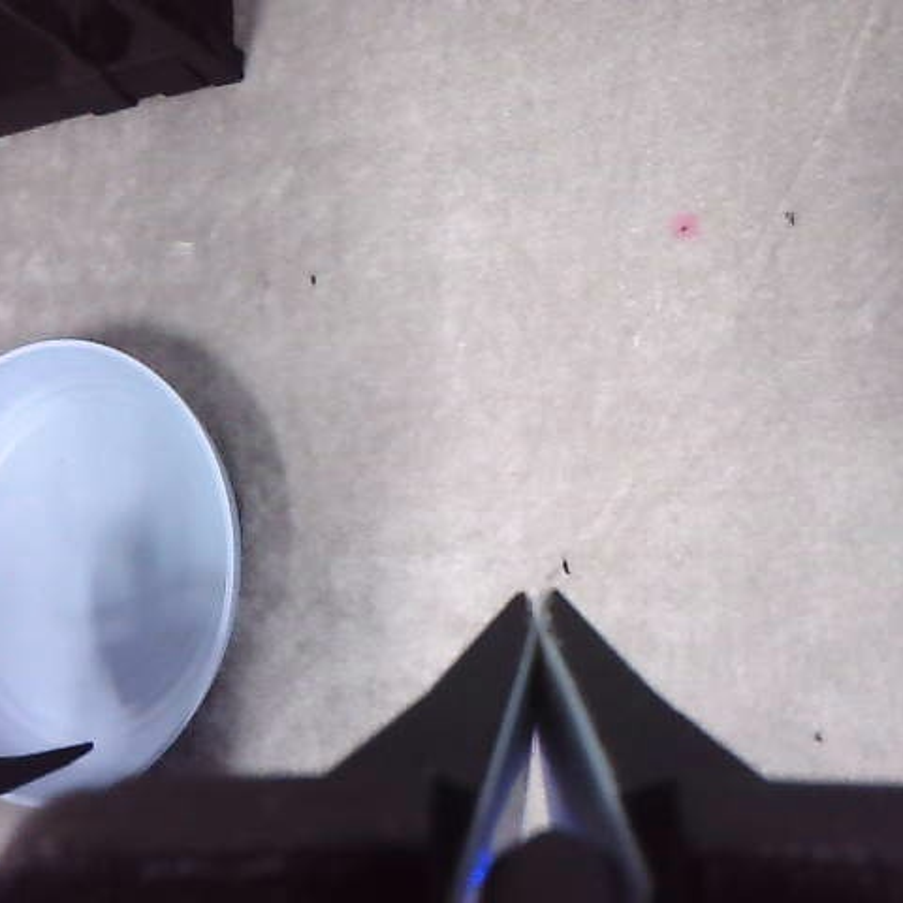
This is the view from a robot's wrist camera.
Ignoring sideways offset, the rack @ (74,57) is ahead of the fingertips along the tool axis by 0.29 metres.
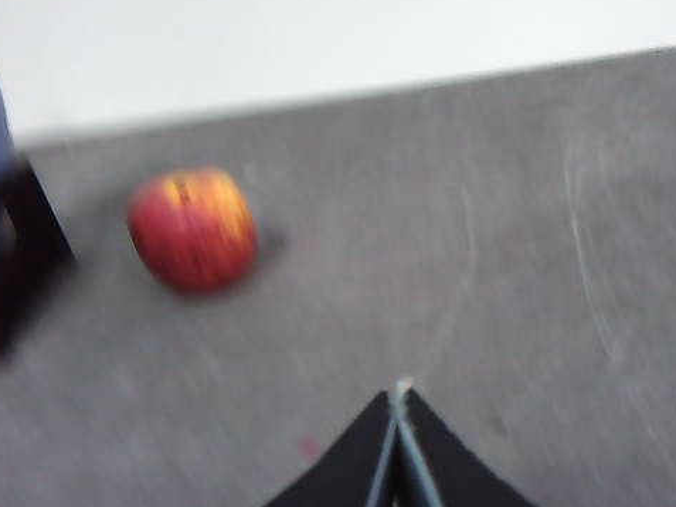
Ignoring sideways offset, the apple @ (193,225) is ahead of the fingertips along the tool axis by 0.26 metres.
